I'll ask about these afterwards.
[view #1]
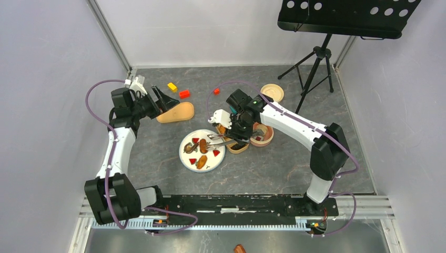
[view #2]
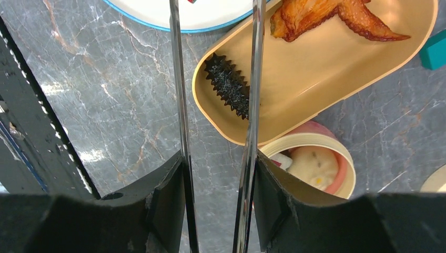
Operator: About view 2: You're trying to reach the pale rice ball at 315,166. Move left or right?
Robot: Right.
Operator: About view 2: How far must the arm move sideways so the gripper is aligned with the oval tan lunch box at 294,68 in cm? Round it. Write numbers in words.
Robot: Right by seven centimetres.
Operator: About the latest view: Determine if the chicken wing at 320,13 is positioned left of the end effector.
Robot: No.
